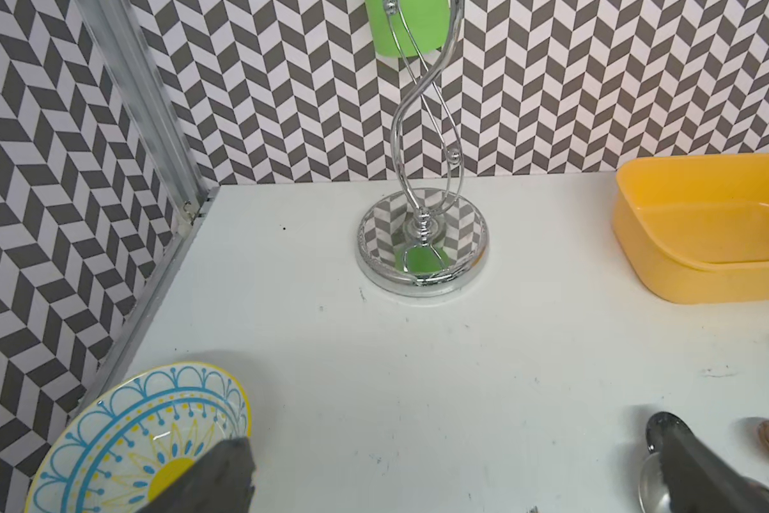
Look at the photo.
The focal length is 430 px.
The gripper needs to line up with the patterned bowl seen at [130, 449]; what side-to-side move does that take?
Estimate: 214 mm to the left.
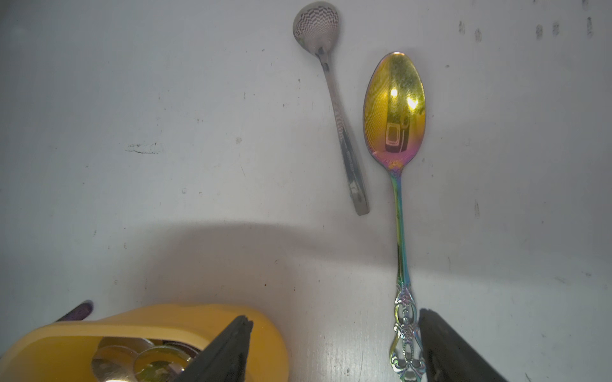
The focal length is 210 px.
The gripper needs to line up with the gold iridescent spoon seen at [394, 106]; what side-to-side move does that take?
Estimate: 48 mm to the right.
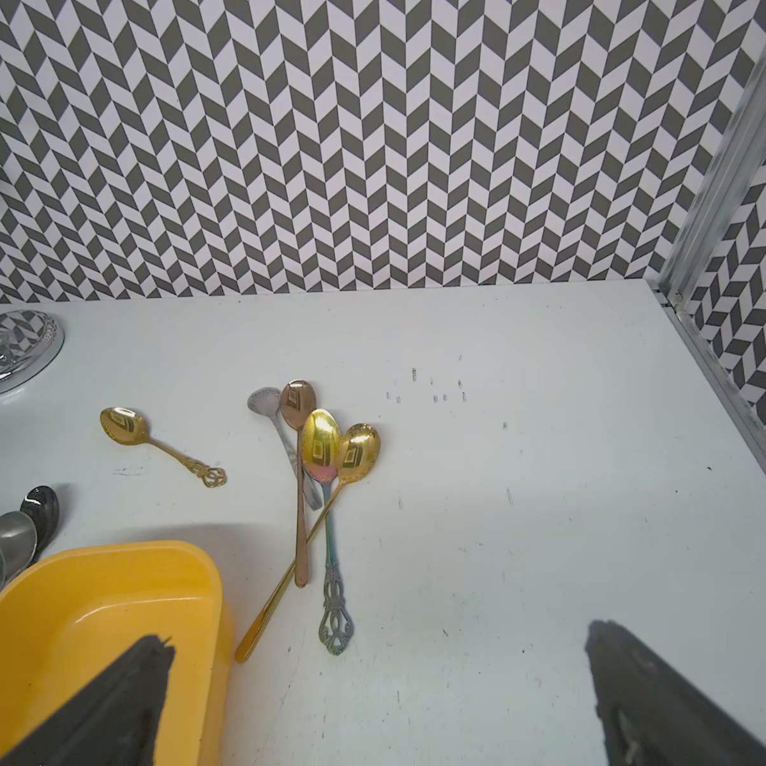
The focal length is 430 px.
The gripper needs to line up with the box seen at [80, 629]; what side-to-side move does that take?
Estimate: 216 mm to the left.
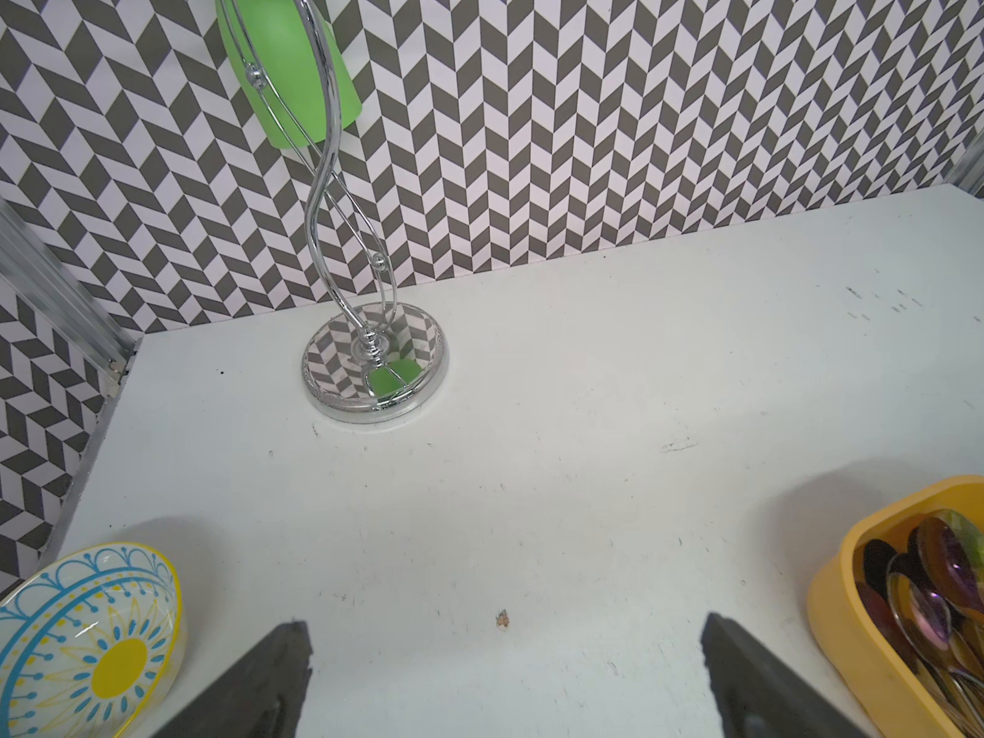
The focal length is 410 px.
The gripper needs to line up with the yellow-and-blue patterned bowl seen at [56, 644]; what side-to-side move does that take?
Estimate: 280 mm to the left.
